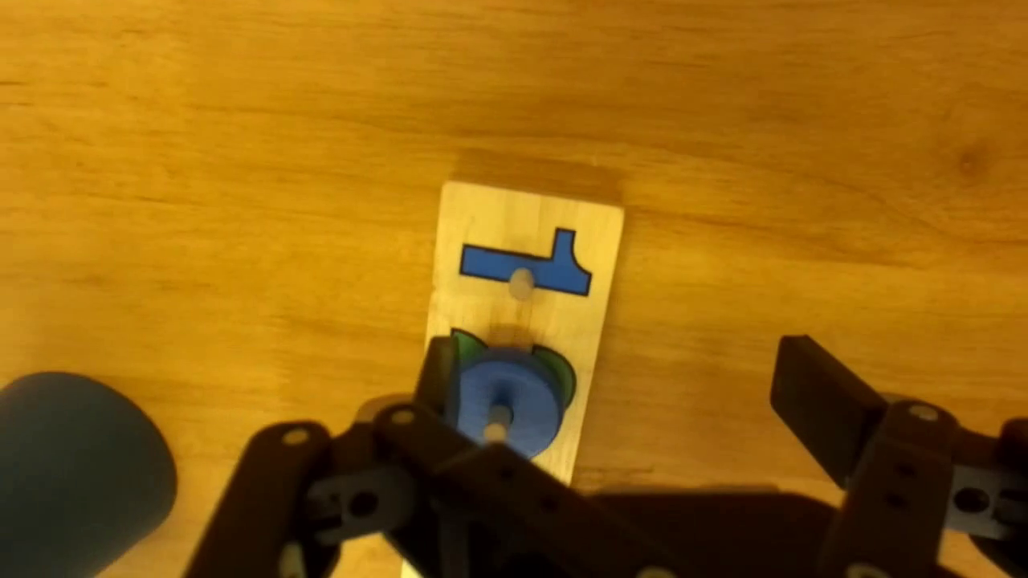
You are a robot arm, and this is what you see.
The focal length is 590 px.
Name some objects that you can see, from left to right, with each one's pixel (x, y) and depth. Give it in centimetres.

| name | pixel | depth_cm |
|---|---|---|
| dark cylinder | [86, 474] | 19.6 |
| blue wooden disc | [512, 379] | 17.7 |
| wooden peg board | [571, 325] | 18.7 |

